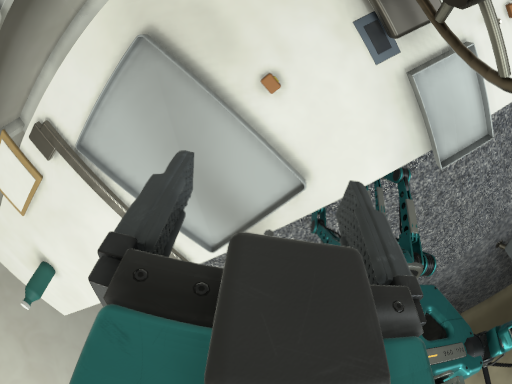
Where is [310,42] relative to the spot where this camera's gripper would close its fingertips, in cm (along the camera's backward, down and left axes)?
(-20.7, -23.7, -8.0)

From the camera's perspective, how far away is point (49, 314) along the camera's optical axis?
1998mm

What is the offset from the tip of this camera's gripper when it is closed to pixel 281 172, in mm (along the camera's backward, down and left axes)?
(-346, -34, -41)

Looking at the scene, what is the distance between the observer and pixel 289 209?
1.844ft

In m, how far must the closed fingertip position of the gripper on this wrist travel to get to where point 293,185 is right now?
0.37

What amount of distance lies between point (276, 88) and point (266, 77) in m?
0.03

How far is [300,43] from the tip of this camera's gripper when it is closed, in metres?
0.32

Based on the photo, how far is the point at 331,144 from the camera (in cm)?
46.8

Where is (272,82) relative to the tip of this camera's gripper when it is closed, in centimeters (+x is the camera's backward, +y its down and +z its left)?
(-23.7, -17.3, -1.8)

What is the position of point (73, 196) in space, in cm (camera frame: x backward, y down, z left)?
(-58.7, 1.2, 49.8)

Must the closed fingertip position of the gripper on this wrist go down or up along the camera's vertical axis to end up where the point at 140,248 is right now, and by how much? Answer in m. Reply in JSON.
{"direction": "down", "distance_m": 0.025}

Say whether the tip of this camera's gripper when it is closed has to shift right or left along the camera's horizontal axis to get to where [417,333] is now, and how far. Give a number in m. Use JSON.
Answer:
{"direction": "right", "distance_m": 0.041}

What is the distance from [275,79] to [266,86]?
0.062 ft

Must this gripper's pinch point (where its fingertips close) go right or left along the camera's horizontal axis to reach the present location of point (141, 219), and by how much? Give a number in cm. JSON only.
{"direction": "left", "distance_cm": 5.4}

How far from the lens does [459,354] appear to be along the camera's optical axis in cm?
40.3

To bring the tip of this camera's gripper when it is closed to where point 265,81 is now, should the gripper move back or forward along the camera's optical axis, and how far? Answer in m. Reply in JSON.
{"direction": "forward", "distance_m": 0.236}

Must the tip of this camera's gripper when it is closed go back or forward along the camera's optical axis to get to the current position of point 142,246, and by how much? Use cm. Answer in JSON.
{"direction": "back", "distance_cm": 7.1}

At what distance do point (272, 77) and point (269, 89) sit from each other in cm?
2.1

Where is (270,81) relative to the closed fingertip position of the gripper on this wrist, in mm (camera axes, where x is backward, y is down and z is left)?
(-236, -175, -15)

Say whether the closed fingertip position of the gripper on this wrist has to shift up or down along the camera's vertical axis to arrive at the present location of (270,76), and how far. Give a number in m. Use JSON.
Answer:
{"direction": "up", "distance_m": 0.181}
